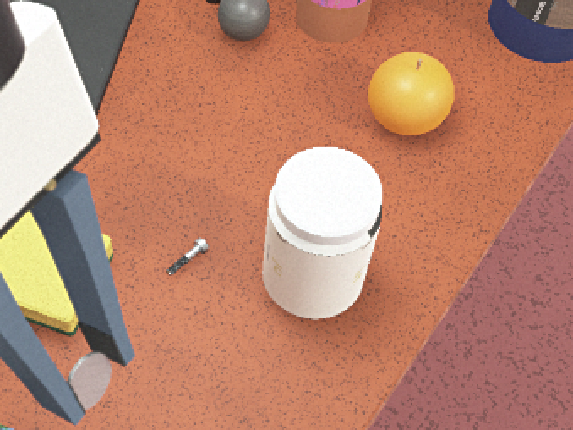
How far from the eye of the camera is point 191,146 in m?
0.75

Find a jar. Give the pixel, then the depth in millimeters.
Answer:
(320, 231), 586 millimeters

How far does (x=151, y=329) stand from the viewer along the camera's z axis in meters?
0.67

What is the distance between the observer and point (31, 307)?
64.3cm

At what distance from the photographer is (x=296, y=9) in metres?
0.82

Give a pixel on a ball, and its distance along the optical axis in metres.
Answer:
(244, 14), 0.776 metres

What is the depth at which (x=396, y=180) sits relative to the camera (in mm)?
747

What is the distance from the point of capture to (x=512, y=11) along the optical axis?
0.79 m

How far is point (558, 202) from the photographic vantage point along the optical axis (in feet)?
5.53

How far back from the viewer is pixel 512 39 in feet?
2.66
